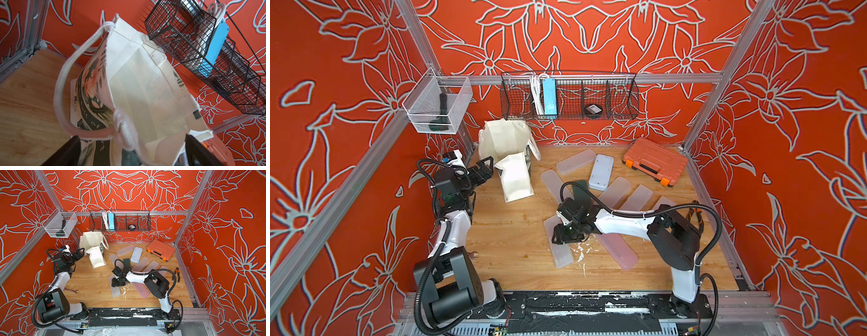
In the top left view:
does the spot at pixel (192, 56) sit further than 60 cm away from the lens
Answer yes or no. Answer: No.
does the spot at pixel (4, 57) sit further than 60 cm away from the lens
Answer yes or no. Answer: No.
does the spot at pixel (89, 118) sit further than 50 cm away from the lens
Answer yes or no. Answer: No.
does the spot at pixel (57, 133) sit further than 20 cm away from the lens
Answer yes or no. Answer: Yes.
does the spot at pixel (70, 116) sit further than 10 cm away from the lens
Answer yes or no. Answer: Yes.
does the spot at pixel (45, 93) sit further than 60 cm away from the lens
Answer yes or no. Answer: No.
